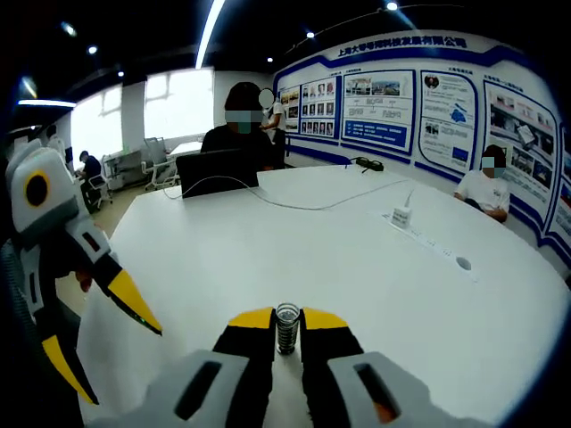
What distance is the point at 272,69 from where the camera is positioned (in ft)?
12.171

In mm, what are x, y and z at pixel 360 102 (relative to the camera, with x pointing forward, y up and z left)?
(2053, 1619, -988)

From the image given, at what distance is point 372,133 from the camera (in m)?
2.087

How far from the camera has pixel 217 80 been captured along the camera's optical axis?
332.1 centimetres

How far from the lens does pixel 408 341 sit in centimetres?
13.4

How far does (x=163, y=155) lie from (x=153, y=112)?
2.293 m

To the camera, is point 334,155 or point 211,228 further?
point 334,155

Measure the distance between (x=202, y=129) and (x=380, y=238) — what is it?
461.4 cm

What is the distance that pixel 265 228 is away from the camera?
0.330 metres

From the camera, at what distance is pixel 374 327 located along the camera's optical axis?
157 mm

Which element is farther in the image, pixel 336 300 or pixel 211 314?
pixel 336 300

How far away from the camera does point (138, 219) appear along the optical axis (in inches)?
13.64

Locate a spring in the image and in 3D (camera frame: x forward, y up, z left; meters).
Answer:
[285,327], at (0.114, -0.073, 0.002)

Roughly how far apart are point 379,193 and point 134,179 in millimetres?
4717

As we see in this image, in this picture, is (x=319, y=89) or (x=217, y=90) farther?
(x=217, y=90)

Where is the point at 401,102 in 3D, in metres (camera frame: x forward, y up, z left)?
(1.554, 1.369, -1.297)

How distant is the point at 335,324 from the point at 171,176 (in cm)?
230.3

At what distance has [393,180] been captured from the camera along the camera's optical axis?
70.5cm
